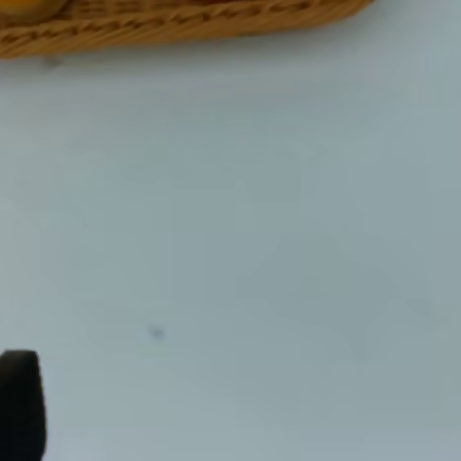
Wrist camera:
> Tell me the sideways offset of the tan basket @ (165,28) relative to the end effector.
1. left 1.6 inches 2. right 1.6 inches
1
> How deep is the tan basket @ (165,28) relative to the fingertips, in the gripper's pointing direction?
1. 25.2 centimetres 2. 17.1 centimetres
1
